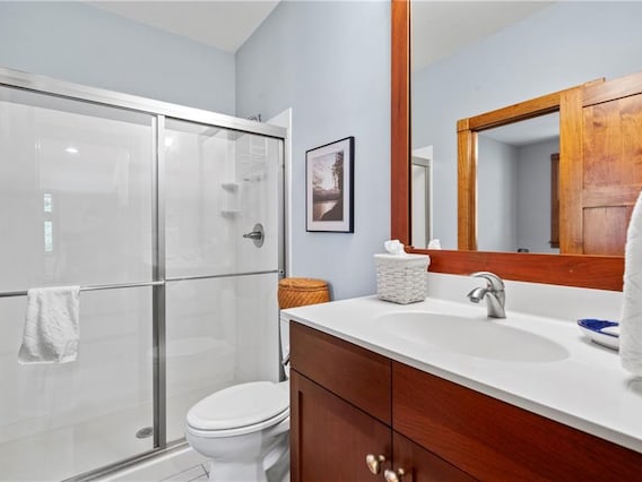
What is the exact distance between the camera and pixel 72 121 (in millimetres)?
1617

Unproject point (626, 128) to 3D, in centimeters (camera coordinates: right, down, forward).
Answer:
(73, -27, 82)

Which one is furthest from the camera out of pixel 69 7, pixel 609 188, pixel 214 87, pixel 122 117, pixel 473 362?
pixel 214 87

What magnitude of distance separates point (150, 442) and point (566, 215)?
201 cm

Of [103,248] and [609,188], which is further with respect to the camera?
[103,248]

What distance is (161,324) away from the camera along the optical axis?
182 cm

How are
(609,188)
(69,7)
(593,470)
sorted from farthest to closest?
1. (69,7)
2. (609,188)
3. (593,470)

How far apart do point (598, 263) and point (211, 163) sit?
1839mm

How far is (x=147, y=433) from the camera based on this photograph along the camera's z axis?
5.69ft

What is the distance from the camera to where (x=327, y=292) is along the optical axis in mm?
1659

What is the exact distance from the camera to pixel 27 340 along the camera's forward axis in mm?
1402

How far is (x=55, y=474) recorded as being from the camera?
1508mm

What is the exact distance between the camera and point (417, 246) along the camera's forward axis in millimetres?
1298

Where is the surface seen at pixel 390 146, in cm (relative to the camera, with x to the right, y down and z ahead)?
(28, -38, 138)

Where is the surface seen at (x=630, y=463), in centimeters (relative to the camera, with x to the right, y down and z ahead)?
(38, 27, 43)

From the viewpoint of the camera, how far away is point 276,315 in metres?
2.13

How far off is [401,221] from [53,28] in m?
2.33

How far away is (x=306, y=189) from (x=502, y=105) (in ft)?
3.37

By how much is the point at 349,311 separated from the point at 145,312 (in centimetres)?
134

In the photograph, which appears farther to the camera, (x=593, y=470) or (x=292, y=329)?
(x=292, y=329)

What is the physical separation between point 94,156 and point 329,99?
1246 mm

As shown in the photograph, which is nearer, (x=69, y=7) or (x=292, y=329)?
(x=292, y=329)

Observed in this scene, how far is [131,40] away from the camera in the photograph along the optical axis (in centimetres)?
226
